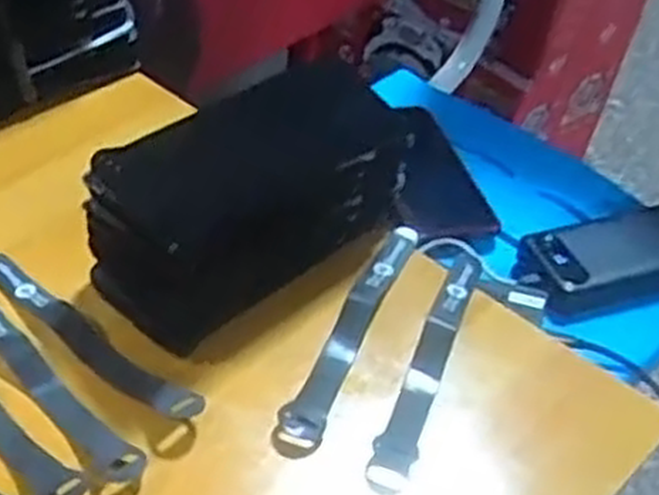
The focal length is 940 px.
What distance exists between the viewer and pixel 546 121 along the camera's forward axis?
4.956 ft

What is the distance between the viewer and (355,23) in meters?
1.48

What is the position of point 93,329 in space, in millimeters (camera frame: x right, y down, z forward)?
(-145, 50, 559)

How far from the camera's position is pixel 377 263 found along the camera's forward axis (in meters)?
0.65

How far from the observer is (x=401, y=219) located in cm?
80.2

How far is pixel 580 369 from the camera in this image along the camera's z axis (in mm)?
633

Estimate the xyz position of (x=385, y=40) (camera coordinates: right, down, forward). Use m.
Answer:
(0.073, -0.298, 1.440)

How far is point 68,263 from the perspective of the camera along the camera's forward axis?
59.7 cm

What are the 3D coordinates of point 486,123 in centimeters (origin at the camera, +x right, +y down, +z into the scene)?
(14.8, -11.9, 97.1)

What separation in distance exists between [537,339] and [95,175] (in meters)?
0.31

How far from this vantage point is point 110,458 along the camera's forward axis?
19.59 inches

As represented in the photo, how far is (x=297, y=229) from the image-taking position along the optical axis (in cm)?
62.9

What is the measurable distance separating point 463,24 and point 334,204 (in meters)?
0.81

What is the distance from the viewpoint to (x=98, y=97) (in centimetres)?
74.0

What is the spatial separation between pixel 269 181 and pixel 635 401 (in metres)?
0.27
